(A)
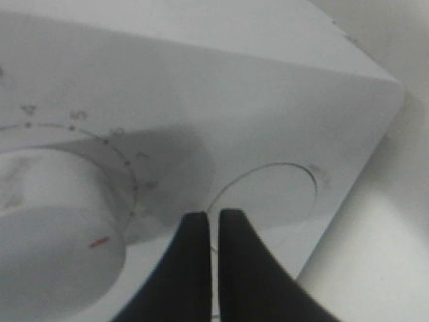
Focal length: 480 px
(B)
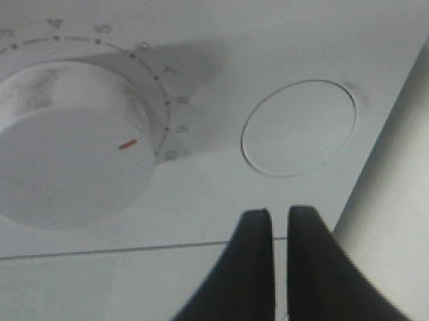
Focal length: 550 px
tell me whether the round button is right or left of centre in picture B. right
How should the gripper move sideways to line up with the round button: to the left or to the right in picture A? left
